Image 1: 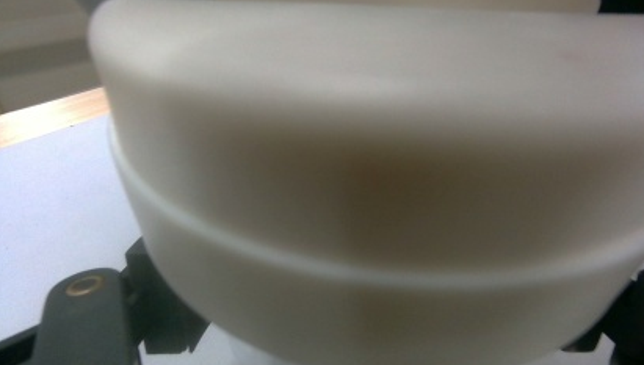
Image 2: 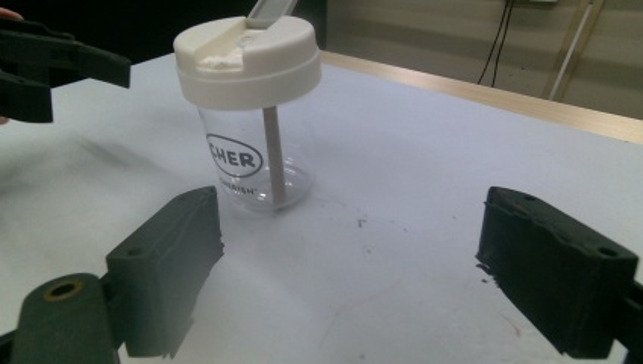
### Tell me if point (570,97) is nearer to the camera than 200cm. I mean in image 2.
Yes

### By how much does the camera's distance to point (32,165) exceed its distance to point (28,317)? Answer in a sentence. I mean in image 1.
Point (32,165) is more remote from the camera than point (28,317) by 7.2cm.

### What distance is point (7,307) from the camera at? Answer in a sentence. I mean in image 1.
Along the camera's viewing axis, point (7,307) is 13.1cm out.

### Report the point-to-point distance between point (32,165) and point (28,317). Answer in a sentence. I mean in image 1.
Taking depth into account, point (32,165) and point (28,317) are 11.2cm apart.

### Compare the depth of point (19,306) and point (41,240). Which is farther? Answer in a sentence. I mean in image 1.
When point (19,306) and point (41,240) are compared by camera distance, the farther is point (41,240).

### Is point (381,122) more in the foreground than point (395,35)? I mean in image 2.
Yes

